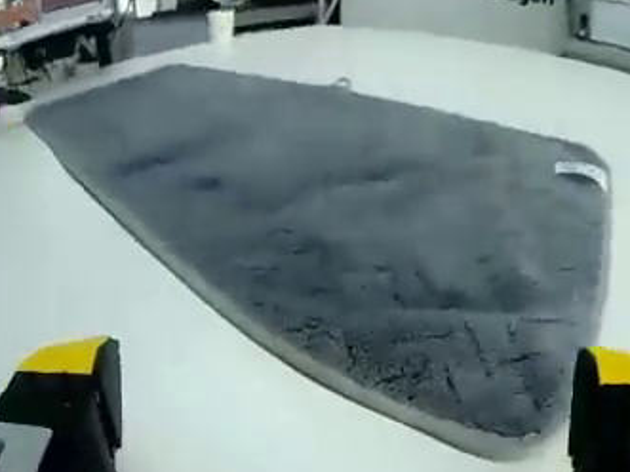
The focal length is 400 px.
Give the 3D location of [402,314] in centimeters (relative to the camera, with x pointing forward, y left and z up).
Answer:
(17.4, -3.8, -3.6)

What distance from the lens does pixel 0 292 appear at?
19.1cm

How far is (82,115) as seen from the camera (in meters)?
0.461

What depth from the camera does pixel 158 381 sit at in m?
0.156

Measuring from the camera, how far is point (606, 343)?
154 mm

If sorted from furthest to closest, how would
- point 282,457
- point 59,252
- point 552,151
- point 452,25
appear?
point 452,25, point 552,151, point 59,252, point 282,457

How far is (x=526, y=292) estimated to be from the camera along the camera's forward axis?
0.179m

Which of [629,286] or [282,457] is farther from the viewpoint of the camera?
[629,286]

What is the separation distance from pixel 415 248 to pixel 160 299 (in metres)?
0.138

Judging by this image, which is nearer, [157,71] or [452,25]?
[157,71]

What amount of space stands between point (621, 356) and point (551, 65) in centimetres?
85.2

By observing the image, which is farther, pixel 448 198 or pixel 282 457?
pixel 448 198

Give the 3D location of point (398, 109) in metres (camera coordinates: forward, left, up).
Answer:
(0.422, -0.093, 0.138)

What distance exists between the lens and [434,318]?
16.9cm

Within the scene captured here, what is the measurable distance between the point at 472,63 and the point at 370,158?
1.737 ft

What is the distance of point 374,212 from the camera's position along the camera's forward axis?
0.244 metres

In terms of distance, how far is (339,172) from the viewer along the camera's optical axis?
290mm

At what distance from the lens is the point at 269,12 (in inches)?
99.88

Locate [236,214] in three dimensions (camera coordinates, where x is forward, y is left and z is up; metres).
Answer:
(0.249, 0.049, 0.013)

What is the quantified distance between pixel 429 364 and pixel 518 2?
2768 millimetres

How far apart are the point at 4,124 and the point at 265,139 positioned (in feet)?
1.539

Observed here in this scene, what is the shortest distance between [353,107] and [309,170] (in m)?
0.162

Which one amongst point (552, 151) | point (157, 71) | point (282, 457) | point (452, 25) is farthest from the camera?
point (452, 25)
